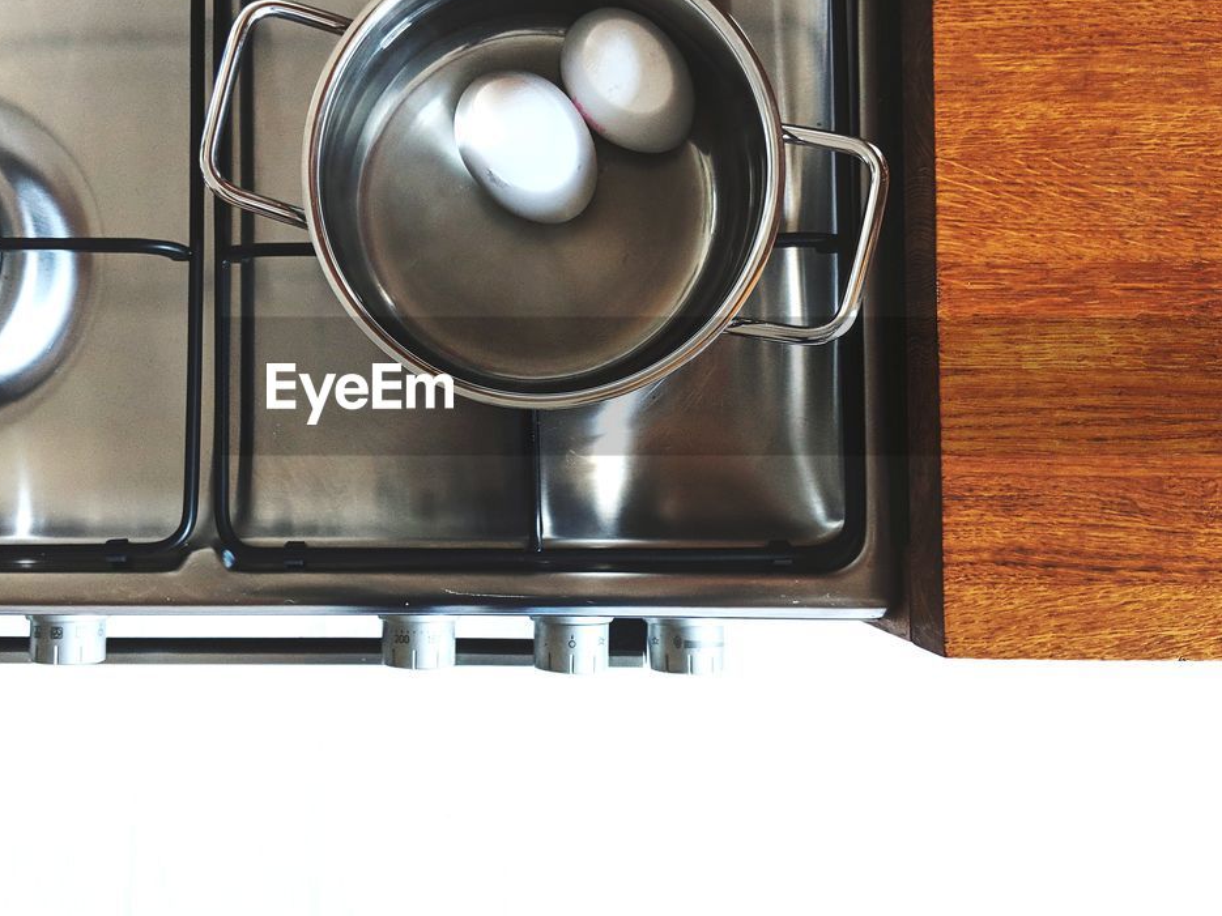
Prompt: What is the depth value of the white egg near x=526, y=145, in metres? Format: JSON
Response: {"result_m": 0.448}

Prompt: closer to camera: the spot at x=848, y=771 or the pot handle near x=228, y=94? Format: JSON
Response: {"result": "pot handle near x=228, y=94"}

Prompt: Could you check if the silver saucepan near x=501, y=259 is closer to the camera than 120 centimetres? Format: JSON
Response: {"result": true}

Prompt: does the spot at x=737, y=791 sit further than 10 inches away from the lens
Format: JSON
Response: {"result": true}

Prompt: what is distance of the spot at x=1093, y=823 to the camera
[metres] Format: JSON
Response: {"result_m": 0.628}

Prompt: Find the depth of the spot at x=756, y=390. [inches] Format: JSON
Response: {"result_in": 18.9}

